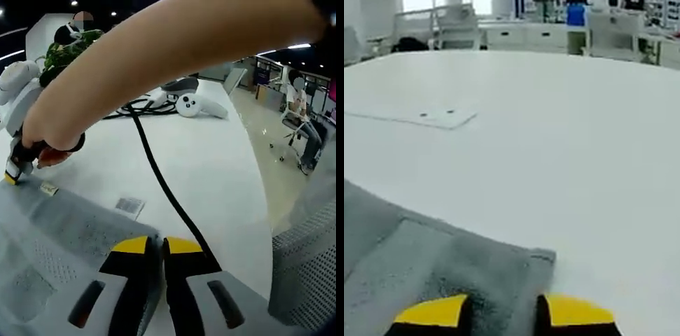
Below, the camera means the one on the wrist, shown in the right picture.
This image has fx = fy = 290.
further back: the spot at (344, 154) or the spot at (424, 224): spot at (344, 154)
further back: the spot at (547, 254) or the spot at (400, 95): spot at (400, 95)
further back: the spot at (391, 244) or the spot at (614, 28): spot at (614, 28)
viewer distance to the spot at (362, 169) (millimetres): 234
